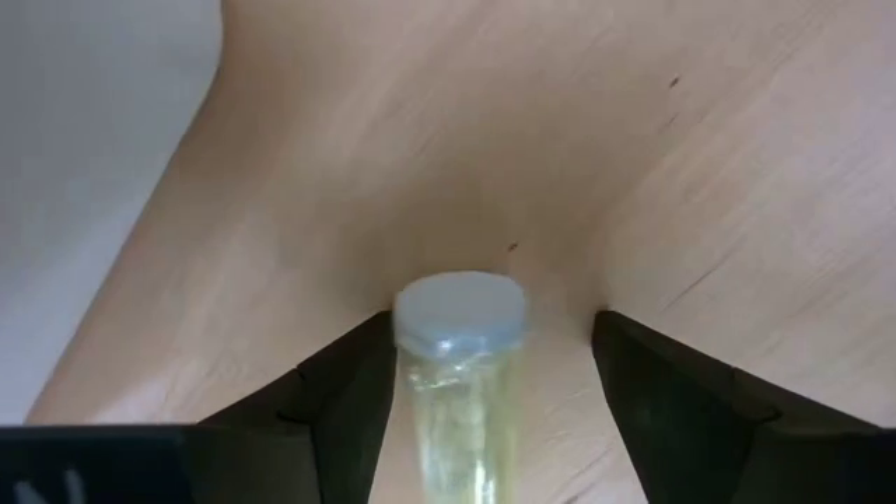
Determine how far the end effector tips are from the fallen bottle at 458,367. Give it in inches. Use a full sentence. From the fingertips, the distance to the fallen bottle at 458,367 comes to 0.5 in.
